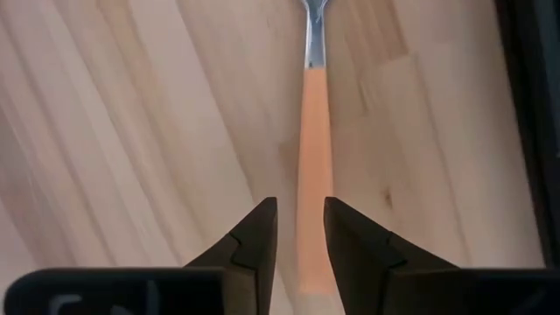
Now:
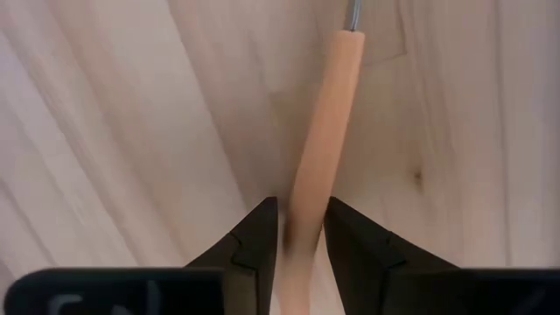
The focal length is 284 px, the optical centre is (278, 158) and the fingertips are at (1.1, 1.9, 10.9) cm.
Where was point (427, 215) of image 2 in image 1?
[399, 228]
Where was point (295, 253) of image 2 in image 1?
[300, 259]
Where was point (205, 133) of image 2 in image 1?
[230, 164]
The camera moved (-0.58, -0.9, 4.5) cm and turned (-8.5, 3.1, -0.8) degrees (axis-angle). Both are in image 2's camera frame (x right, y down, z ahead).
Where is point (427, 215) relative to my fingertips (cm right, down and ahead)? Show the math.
Match in image 1: (399, 228)
Lens distortion: small
Without the rotation = (399, 228) rotated by (8.5, -3.1, 0.8) degrees = (378, 185)
Parallax in x = 378 − 427 = -49 px
Pixels from centre = 378 − 278 = 100 px
Depth = (focal length × move right − pixels from centre × move ahead) ÷ parallax = (284 × (-0.58) − 100 × 4.5) ÷ (-49) = (-164.72 − 450) ÷ (-49) = -614.72 ÷ (-49) = 12.5 cm
Right of the camera = (x − centre x) × depth ÷ focal length = (427 − 278) × 12.5 ÷ 284 = 6.6 cm
Down from the camera = (y − centre y) × depth ÷ focal length = (215 − 158) × 12.5 ÷ 284 = 2.5 cm
From the fingertips = (right, down, depth) − fingertips = (6.6, 2.5, 12.5) − (1.1, 1.9, 10.9) = (5.5, 0.6, 1.6) cm
Would the fingertips close on that exact spot? no
